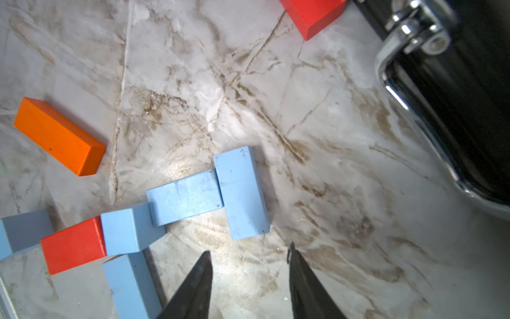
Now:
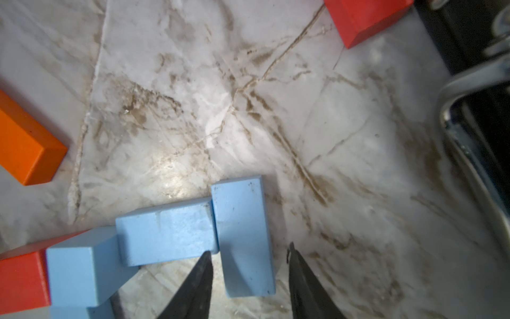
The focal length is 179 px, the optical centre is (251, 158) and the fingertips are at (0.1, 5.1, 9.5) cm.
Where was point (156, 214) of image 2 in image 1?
[175, 183]
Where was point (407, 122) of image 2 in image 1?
[359, 89]
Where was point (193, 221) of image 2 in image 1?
[202, 185]
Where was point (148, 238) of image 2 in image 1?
[170, 202]
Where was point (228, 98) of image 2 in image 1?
[220, 91]
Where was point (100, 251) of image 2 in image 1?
[137, 212]
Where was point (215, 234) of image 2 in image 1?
[219, 192]
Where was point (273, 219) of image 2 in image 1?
[264, 180]
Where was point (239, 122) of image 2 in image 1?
[231, 109]
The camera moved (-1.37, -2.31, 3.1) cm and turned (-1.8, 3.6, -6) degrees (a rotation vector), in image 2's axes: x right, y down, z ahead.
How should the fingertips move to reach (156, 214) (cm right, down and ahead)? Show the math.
Match in image 1: (175, 183)
Lens distortion: small
Without the rotation = (175, 183) rotated by (1.8, -3.6, 6) degrees = (160, 169)
Disparity in y = 169 - 214 = -45 px
Pixels from centre = 169 - 158 = 11 px
Depth = (focal length · move down - pixels from centre · move ahead) / disparity = (179 · (-2.31) - 11 · 3.1) / (-45) = (-413.49 - 34.1) / (-45) = -447.59 / (-45) = 9.9 cm
Right of the camera ≈ -5.3 cm
Down from the camera ≈ 2.9 cm
Offset = (right, down, depth) - fingertips = (-5.3, 2.9, 9.9) - (0.1, 5.1, 9.5) = (-5.4, -2.2, 0.4) cm
Between the fingers? no
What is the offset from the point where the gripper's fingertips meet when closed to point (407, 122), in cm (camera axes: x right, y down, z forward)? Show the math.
Match in image 1: (359, 89)
Lens distortion: small
Without the rotation = (359, 89) rotated by (1.8, -3.6, 6) degrees = (352, 96)
Disparity in x = 352 - 407 = -55 px
Pixels from centre = 352 - 251 = 101 px
Depth = (focal length · move right - pixels from centre · move ahead) / disparity = (179 · (-1.37) - 101 · 3.1) / (-55) = (-245.23 - 313.1) / (-55) = -558.33 / (-55) = 10.2 cm
Right of the camera = (x - centre x) · depth / focal length = (407 - 251) · 10.2 / 179 = 8.9 cm
Down from the camera = (y - centre y) · depth / focal length = (122 - 158) · 10.2 / 179 = -2.1 cm
Offset = (right, down, depth) - fingertips = (8.9, -2.1, 10.2) - (0.1, 5.1, 9.5) = (8.8, -7.2, 0.7) cm
Between the fingers? no
